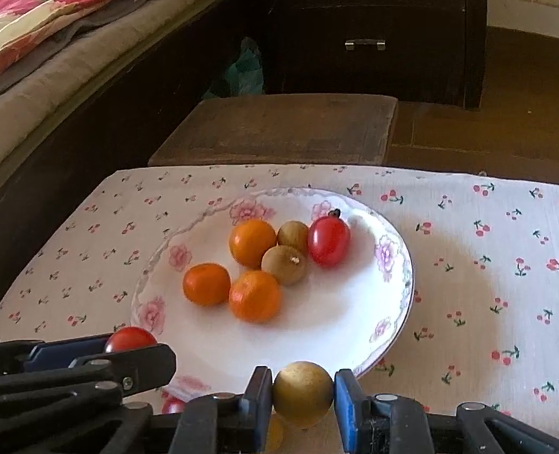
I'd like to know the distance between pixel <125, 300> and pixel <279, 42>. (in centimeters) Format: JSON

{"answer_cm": 80.8}

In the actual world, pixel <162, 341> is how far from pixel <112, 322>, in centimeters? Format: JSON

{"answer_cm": 7.3}

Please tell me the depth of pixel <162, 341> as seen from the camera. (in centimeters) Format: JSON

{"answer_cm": 24.8}

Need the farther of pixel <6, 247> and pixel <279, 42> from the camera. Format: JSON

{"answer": "pixel <279, 42>"}

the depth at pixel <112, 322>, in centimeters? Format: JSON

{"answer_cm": 29.4}

